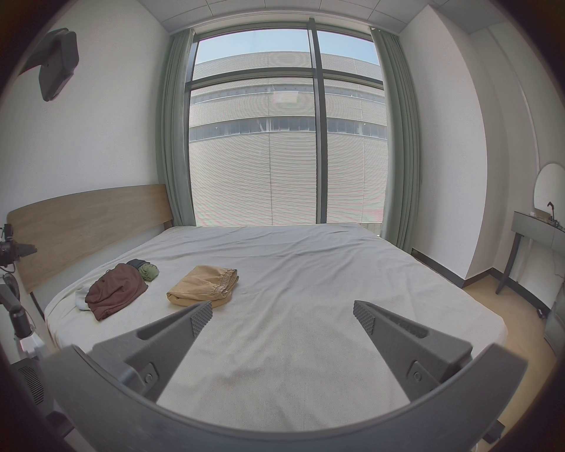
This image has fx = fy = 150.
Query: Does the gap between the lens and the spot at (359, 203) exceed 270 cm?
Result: No
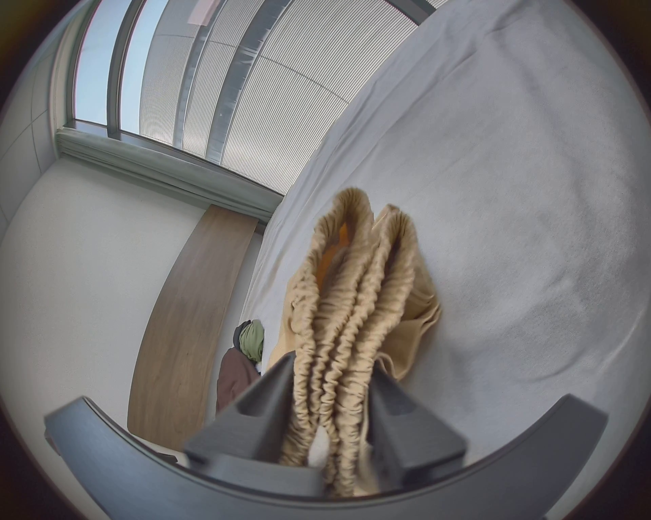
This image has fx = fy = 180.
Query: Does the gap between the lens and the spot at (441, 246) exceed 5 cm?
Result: Yes
